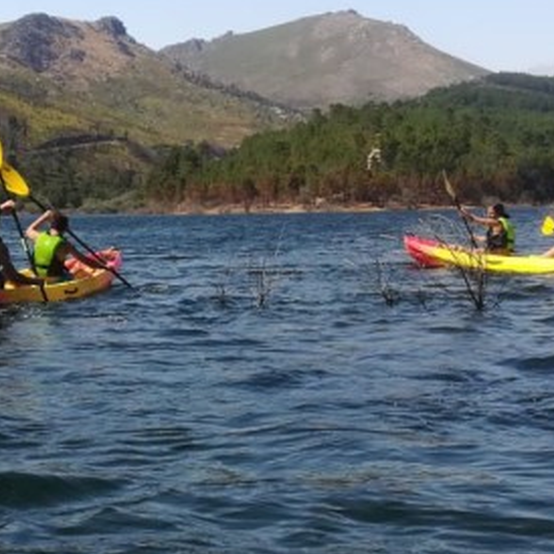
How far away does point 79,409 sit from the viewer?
11265mm

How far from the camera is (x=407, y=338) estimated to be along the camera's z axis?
1666 cm

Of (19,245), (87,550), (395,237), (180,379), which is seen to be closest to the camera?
(87,550)

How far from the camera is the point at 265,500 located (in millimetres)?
7830

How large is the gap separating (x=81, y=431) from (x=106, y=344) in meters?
6.22

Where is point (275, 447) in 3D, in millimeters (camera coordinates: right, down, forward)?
(-13, 1438, 9506)

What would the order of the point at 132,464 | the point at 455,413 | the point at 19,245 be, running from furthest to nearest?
the point at 19,245
the point at 455,413
the point at 132,464

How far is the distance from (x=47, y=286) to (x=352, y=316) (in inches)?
228

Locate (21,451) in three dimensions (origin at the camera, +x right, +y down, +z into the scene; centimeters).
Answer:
(-213, 146, 922)

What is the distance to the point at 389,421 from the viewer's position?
10607mm

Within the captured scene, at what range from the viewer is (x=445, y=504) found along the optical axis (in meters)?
7.76

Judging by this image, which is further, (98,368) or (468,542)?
(98,368)

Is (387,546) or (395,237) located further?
(395,237)

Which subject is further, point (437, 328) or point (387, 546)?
point (437, 328)

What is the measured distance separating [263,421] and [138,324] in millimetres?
8637

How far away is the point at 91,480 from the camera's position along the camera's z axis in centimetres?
832

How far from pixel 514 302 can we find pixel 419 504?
14226mm

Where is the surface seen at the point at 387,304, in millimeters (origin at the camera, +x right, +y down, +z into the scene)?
(2043, 522, 21494)

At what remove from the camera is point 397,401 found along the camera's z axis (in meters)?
11.6

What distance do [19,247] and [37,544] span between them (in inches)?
1339

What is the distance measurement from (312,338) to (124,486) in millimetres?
8967

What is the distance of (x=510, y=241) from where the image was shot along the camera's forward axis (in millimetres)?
26964

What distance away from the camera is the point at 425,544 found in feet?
22.5
